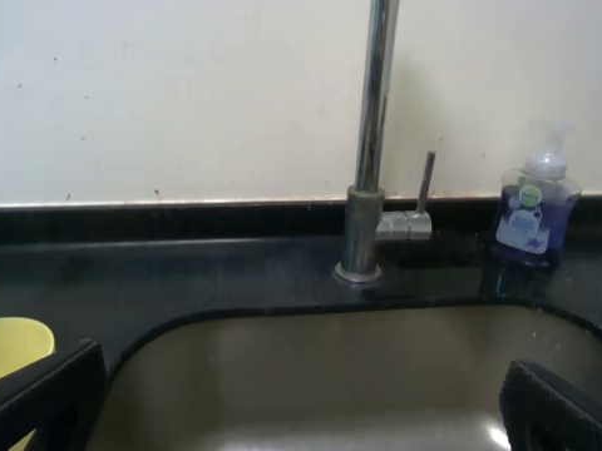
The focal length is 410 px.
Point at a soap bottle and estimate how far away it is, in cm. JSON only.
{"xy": [539, 193], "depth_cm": 45.0}
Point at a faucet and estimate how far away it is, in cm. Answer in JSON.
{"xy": [370, 224], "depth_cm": 40.7}
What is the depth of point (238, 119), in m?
0.451
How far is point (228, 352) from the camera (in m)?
0.384
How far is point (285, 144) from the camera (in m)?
0.470
